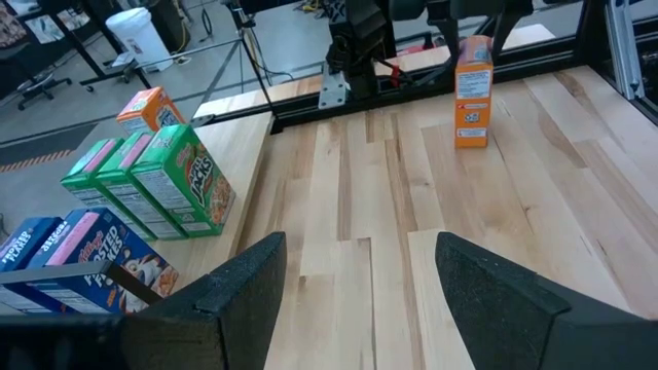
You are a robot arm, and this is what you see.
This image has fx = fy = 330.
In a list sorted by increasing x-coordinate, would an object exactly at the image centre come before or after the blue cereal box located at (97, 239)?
after
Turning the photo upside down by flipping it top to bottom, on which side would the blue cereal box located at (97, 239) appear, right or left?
left
